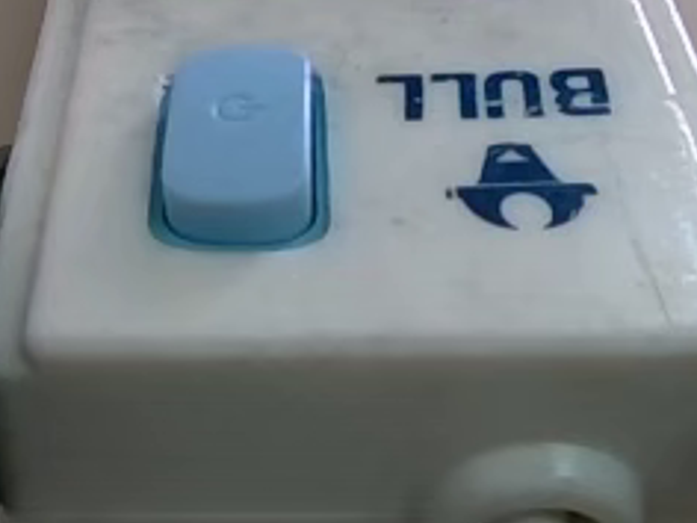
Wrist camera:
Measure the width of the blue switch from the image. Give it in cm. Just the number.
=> 1.1
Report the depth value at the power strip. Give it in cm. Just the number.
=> 8.0
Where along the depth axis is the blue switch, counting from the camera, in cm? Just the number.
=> 8.3
